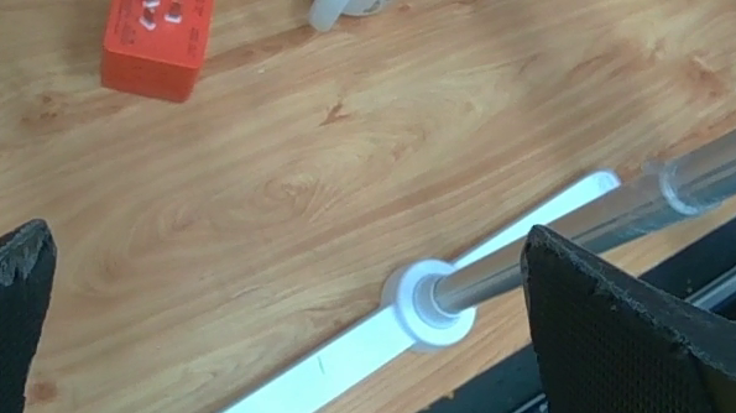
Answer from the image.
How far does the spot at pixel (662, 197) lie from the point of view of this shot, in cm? Around 32.7 cm
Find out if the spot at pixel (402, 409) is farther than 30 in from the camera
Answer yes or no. No
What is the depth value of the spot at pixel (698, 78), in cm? Around 72.4 cm
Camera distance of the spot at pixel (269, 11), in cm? Around 56.7 cm
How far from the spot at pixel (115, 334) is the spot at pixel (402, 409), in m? Around 0.191 m
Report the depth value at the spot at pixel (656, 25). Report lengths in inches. Around 28.4 in
